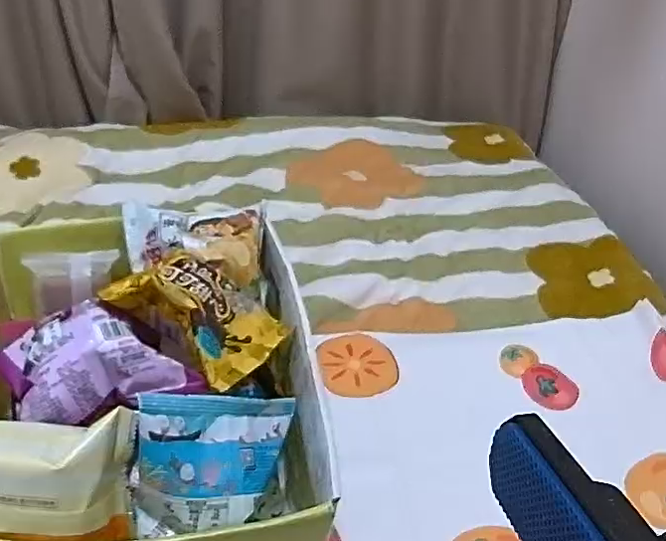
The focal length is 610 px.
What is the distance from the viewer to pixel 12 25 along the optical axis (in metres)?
1.134

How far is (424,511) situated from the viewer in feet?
1.352

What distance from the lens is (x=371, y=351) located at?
56.0cm

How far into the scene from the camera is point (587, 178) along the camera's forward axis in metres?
1.384

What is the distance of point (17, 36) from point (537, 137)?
1.313 meters

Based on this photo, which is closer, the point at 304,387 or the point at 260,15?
the point at 304,387

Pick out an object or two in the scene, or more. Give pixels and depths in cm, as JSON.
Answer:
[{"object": "pale yellow pouch", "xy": [37, 469], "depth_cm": 26.7}, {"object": "purple packet", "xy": [88, 370], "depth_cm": 34.5}, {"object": "gold bag", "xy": [207, 319], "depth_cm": 37.8}, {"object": "blue-and-white packet", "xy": [207, 459], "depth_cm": 32.1}, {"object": "striped flower quilt", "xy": [387, 222], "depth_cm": 113.3}]

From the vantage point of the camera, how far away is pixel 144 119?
132.6 cm

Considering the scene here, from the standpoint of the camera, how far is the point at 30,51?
118.0cm

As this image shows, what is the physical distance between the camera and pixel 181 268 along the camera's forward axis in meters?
0.397

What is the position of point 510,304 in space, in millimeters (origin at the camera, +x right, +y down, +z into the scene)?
(281, 54, 946)

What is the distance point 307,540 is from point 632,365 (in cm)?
41.3

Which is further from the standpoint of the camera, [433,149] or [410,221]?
[433,149]

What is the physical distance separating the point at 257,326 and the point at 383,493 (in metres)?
0.152

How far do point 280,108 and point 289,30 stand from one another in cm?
19.2

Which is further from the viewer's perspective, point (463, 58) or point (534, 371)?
point (463, 58)

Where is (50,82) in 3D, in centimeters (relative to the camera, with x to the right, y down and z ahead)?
(-61.8, -42.0, 121.8)

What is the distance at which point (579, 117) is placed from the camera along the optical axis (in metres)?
1.396
